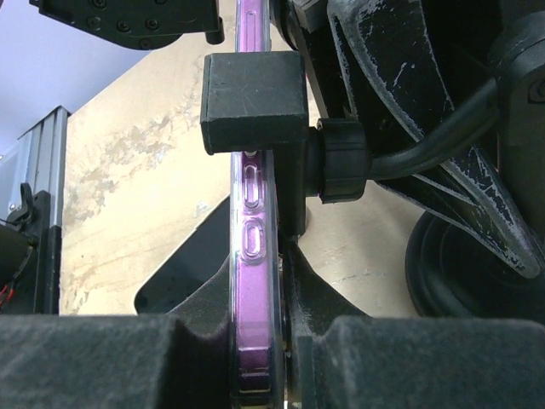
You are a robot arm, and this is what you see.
Input: Now find how far the spot at pixel <273, 250> is from the spot at pixel <57, 265>. [cm]
Output: 40.0
Input: In this photo, does the spot at pixel <65, 42> lie less than 100 cm from the point the shot was taken from?
Output: Yes.
Input: How far into the scene is the spot at pixel <326, 181>, counting from the camera (cm)?
Output: 10.9
Input: Less than 20 cm from the camera: is that where the spot at pixel <201, 228> is?
Output: No.
Input: Need depth of the spot at pixel <52, 172> from the camera. [cm]
Output: 50.6
Input: how far is it the spot at pixel <52, 172> to the spot at pixel <201, 228>
[cm]
Output: 32.4
